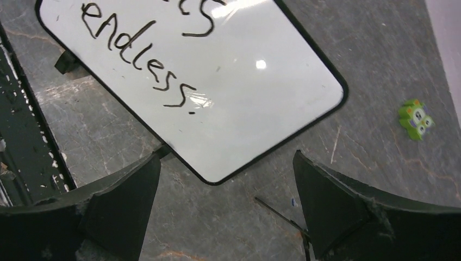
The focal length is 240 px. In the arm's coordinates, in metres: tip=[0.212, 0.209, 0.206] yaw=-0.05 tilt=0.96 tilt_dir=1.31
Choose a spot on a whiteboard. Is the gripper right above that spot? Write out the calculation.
Whiteboard: pixel (210, 65)
Where the gripper would land: (193, 148)
Error right in the picture ≈ 0.009 m
Error up in the picture ≈ 0.089 m
Picture right, in the arm's axes = (cos(yaw), sin(yaw)) = (cos(-0.05), sin(-0.05)) = (0.999, -0.050)
Picture up, in the arm's axes = (-sin(yaw), cos(yaw)) = (0.050, 0.999)
Move = error right × picture right + error up × picture up = 0.009 × (0.999, -0.050) + 0.089 × (0.050, 0.999) = (0.013, 0.088) m
Target = tip + move = (0.212, 0.209) + (0.013, 0.088) = (0.225, 0.297) m
Distance to move = √(0.013² + 0.088²) = 0.089 m
Lined up (within 0.02 m)? 0.089 ≥ 0.02, so no
